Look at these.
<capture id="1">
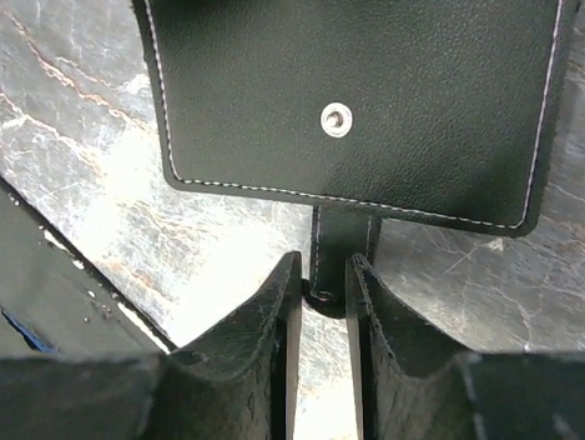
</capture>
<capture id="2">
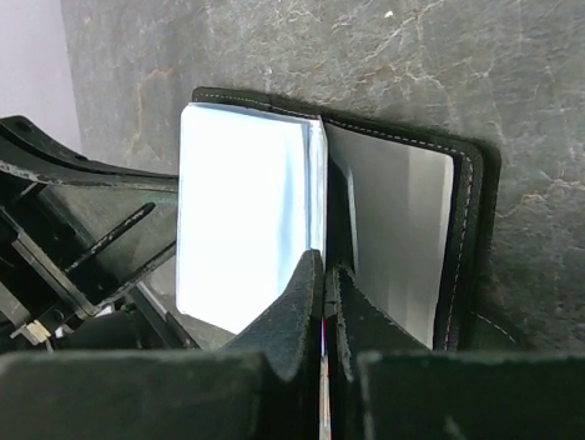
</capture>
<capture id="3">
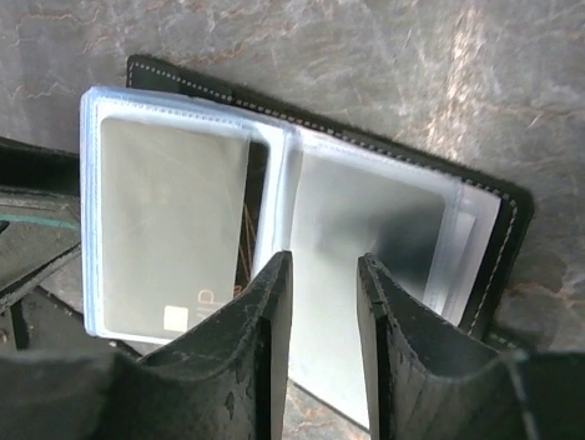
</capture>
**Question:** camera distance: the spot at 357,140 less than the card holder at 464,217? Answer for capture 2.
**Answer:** no

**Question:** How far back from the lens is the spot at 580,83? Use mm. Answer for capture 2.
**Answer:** 93 millimetres

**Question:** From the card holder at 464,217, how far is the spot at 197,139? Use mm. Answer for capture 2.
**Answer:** 124 millimetres

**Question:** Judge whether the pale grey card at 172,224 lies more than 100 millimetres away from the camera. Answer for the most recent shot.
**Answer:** yes

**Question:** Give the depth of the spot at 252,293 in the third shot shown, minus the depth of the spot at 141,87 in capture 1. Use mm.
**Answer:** -59 millimetres

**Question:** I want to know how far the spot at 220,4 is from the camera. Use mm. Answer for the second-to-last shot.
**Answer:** 221 millimetres

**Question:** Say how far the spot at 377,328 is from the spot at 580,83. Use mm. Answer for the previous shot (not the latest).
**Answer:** 64 millimetres

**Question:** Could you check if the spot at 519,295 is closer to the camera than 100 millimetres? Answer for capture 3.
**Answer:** no

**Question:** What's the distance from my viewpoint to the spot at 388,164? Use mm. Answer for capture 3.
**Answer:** 144 millimetres

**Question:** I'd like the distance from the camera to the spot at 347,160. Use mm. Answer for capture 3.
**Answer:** 151 millimetres

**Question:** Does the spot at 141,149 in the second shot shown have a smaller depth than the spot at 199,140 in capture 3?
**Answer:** no

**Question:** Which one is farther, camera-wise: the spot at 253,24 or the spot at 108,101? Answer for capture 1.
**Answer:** the spot at 108,101

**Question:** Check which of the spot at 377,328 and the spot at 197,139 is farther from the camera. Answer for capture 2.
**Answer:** the spot at 197,139

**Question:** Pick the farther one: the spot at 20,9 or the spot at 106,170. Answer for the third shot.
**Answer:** the spot at 20,9

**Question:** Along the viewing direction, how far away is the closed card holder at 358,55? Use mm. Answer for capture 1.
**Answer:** 117 millimetres

